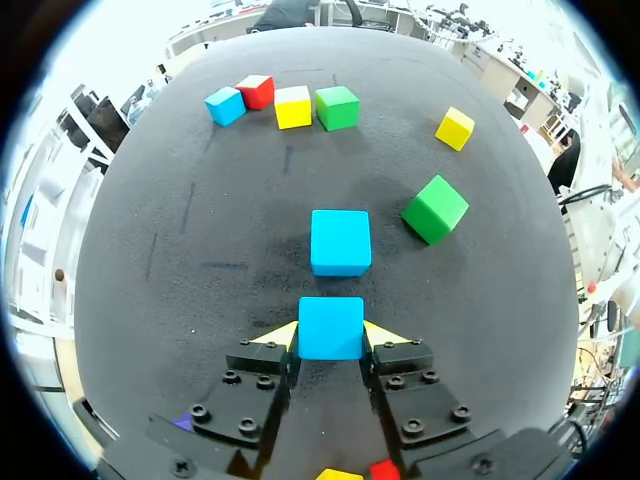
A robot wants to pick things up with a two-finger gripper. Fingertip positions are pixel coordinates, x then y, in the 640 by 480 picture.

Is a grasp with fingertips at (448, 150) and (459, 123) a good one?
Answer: Yes

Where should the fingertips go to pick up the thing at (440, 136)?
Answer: [[431, 120], [472, 147]]

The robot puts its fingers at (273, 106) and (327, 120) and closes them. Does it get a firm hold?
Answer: No

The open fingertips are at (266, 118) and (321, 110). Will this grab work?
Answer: No

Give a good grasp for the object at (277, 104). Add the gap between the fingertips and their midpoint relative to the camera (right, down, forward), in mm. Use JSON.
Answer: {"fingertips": [[265, 127], [312, 99]], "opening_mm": 60, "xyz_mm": [-37, -126, 169]}

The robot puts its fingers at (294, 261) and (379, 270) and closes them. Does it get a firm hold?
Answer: Yes

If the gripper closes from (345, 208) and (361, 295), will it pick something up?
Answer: Yes

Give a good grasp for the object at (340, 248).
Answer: [[294, 249], [379, 250]]

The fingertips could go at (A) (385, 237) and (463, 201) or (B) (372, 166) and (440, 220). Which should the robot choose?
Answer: A

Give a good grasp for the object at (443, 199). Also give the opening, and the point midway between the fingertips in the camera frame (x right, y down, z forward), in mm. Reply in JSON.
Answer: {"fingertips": [[395, 190], [460, 243]], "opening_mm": 62, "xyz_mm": [71, -20, 137]}

